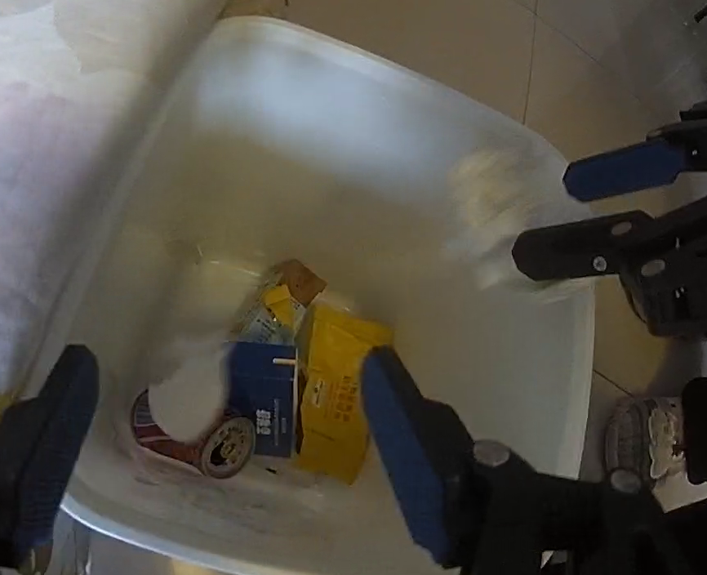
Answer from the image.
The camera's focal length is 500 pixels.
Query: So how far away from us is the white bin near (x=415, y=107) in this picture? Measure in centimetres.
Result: 23.9 centimeters
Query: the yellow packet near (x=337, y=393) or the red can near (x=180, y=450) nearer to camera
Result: the red can
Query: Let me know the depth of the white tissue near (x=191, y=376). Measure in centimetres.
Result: 33.5 centimeters
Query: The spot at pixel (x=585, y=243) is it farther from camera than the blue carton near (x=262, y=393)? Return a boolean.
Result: false
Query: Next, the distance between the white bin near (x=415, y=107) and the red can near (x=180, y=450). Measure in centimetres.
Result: 26.1 centimeters
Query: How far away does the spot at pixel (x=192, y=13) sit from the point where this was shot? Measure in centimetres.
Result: 14.4 centimeters
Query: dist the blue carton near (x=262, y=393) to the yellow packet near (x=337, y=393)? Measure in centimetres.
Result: 5.9 centimeters
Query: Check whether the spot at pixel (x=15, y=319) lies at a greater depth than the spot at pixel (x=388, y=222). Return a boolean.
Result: false
